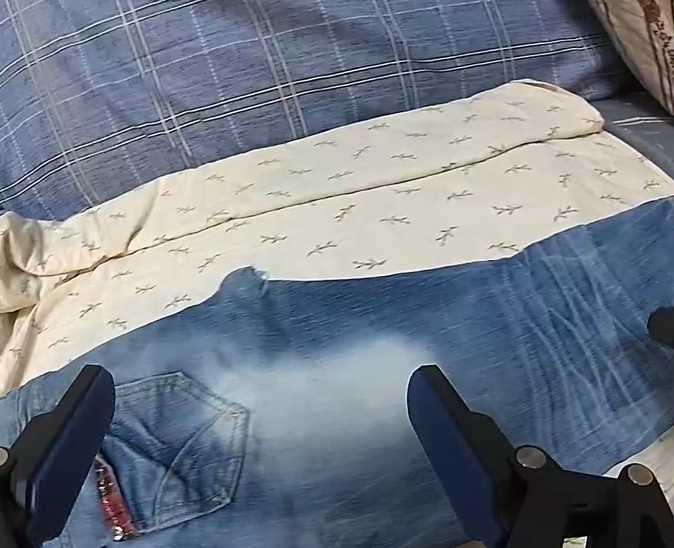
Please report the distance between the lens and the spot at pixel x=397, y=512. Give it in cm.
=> 22.5 cm
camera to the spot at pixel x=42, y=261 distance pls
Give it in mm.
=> 432 mm
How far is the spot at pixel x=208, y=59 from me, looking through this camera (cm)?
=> 46.2 cm
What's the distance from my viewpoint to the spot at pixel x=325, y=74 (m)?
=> 0.492 m
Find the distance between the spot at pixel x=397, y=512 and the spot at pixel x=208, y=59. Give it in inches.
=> 19.9 in
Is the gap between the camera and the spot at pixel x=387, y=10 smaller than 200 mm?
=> no
